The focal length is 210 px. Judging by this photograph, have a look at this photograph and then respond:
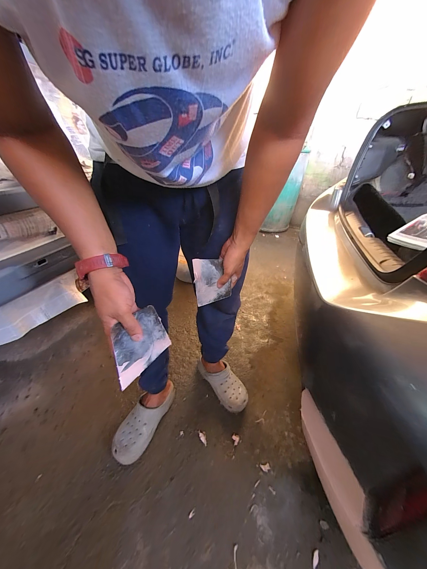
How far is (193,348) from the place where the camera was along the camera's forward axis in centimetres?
105.8

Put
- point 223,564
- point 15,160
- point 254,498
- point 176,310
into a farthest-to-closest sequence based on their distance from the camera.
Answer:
point 176,310 → point 254,498 → point 223,564 → point 15,160

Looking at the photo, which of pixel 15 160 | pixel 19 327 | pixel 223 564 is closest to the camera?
pixel 15 160

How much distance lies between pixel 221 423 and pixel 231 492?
187 mm

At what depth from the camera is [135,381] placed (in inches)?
35.24

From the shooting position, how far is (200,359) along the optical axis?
1000mm

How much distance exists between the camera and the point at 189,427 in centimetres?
76.8

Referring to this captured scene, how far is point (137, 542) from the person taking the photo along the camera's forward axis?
539 mm

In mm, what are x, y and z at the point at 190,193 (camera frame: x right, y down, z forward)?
(-49, -196, 448)

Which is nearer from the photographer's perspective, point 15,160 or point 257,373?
point 15,160

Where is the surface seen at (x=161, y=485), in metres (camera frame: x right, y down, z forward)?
(-0.158, 0.619, 0.632)

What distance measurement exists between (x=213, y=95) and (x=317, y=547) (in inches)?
39.78

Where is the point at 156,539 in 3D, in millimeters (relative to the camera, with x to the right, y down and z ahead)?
(-149, 676, 546)

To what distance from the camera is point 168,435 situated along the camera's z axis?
0.74m

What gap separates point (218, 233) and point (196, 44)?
373 millimetres

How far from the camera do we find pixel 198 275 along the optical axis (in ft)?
1.79

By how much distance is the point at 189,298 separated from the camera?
4.535ft

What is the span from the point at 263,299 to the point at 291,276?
437mm

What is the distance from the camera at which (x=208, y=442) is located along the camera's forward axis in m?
0.73

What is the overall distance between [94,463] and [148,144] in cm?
91.2

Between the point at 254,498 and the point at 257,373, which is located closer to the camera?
the point at 254,498

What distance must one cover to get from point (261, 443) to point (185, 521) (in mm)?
311

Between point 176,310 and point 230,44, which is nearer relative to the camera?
point 230,44
